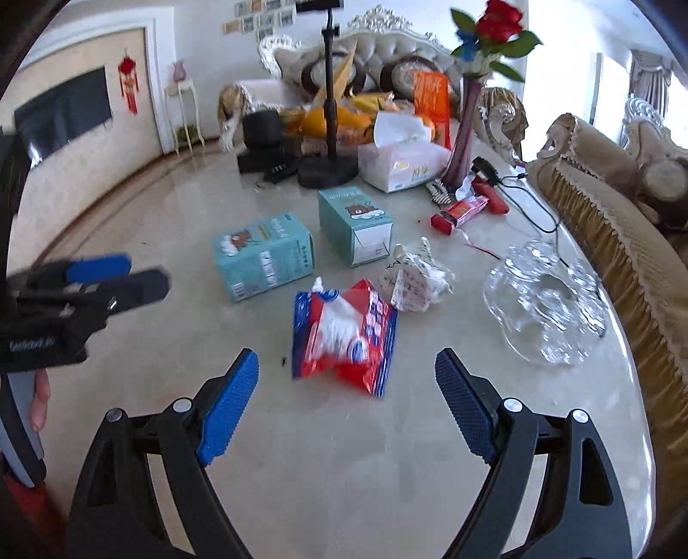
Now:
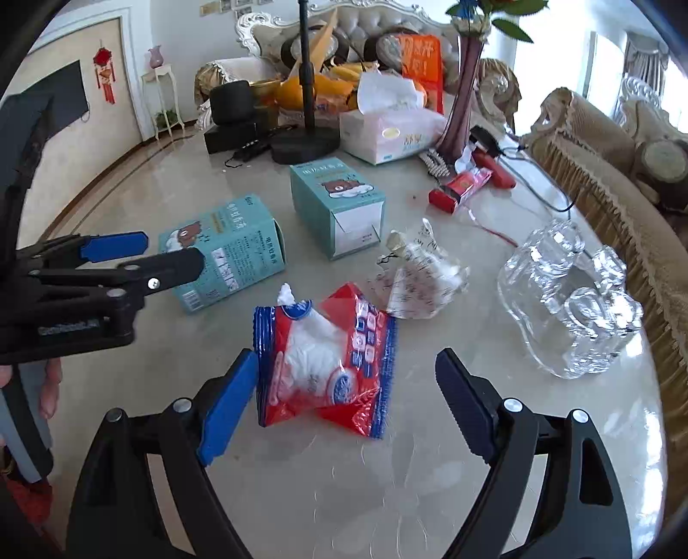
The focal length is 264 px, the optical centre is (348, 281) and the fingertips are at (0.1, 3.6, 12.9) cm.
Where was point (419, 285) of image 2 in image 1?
[415, 283]
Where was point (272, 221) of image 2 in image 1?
[307, 233]
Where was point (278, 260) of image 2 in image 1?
[309, 264]
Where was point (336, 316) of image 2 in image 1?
[355, 302]
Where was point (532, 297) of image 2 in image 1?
[512, 300]
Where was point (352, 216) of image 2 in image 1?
[368, 233]
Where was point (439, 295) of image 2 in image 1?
[429, 292]
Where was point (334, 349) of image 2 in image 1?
[353, 323]
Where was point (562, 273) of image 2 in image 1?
[534, 279]
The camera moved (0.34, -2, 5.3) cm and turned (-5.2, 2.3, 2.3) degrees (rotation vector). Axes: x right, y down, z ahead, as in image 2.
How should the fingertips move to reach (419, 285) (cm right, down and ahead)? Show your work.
Same point in image 1: (415, 283)
Lens distortion: small
Corrected for the turn = (415, 283) rotated by (5.2, -2.3, -2.3) degrees = (404, 257)
Parallax in y = 257 - 285 = -28 px
Pixels from centre = 257 - 281 = -24 px
Depth = (focal length · move down - pixels from centre · move ahead) / parallax = (264 · (-2) - (-24) · 5.3) / (-28) = (-528 - (-127.2)) / (-28) = -400.8 / (-28) = 14.3 cm
Right of the camera = (x - centre x) · depth / focal length = (419 - 348) · 14.3 / 264 = 3.8 cm
Down from the camera = (y - centre y) · depth / focal length = (285 - 281) · 14.3 / 264 = 0.2 cm
Offset = (right, down, depth) - fingertips = (3.8, 0.2, 14.3) - (0.1, 3.6, 12.9) = (3.7, -3.4, 1.4) cm
Between the fingers? no
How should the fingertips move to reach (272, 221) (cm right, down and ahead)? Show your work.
Same point in image 1: (307, 233)
Lens distortion: too large to triangulate
Estimated depth ≈ 16.3 cm
Right of the camera ≈ -5.0 cm
Down from the camera ≈ -3.9 cm
Offset = (right, down, depth) - fingertips = (-5.0, -3.9, 16.3) - (0.1, 3.6, 12.9) = (-5.1, -7.5, 3.4) cm
Between the fingers? no
